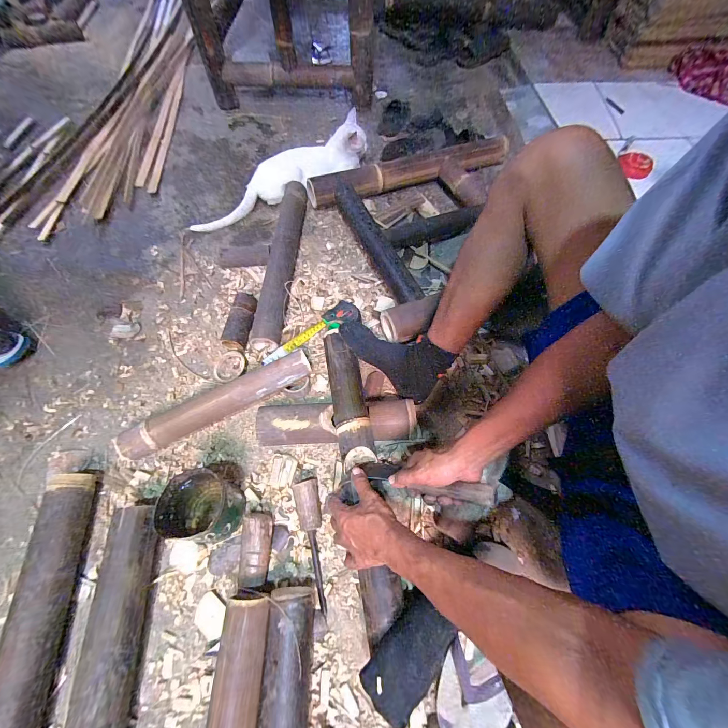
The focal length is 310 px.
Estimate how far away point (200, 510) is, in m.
0.467
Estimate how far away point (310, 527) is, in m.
0.513
